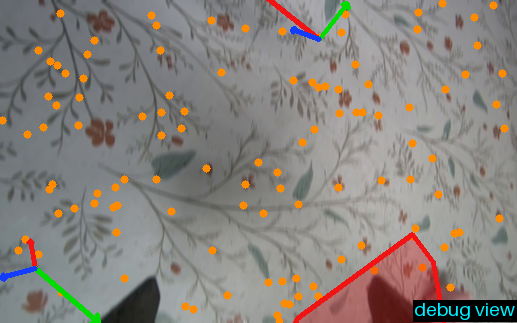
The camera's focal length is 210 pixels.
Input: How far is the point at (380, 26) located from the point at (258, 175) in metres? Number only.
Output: 0.206
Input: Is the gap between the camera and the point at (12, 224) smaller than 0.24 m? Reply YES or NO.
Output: YES.
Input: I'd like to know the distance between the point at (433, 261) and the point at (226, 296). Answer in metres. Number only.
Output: 0.221
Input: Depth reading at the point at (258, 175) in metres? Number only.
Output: 0.181
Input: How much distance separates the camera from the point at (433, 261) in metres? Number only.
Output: 0.225
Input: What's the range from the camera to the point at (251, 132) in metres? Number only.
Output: 0.183
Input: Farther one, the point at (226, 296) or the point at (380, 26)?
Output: point at (380, 26)
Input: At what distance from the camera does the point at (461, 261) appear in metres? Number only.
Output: 0.237
